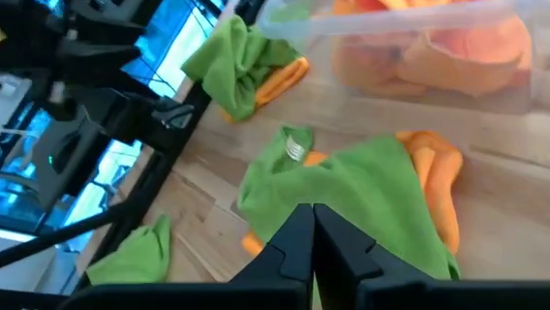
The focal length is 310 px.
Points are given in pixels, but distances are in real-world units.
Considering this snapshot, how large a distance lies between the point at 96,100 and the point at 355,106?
1.444 feet

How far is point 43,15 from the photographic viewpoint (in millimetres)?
352

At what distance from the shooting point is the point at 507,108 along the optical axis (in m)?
0.28

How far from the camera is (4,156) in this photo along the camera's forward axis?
8.806ft

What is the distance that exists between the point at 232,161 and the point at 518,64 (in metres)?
0.39

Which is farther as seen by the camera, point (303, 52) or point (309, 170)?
point (303, 52)

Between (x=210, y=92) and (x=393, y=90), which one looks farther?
(x=210, y=92)

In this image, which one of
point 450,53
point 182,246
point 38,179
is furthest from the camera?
point 38,179

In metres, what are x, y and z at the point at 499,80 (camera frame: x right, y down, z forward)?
(0.182, -0.060, 0.248)

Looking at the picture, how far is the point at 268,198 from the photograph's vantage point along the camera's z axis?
368 millimetres

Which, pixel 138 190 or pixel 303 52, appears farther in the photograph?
pixel 138 190

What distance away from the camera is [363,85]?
0.37 metres

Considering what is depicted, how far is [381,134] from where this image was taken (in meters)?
0.36

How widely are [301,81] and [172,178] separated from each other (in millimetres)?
316

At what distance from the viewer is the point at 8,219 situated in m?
2.90

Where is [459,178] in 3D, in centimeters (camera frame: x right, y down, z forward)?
(17.0, 2.2, 28.1)

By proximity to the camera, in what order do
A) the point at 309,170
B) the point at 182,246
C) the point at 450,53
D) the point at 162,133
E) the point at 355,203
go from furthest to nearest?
the point at 162,133
the point at 182,246
the point at 309,170
the point at 355,203
the point at 450,53

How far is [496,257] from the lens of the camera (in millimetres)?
238

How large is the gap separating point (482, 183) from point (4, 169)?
3.46 metres

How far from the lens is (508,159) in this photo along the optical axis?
261 mm

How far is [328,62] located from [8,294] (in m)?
0.64

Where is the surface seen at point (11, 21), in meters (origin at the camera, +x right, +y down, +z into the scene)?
(-0.271, -0.137, 0.335)

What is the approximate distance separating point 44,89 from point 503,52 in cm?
43.4
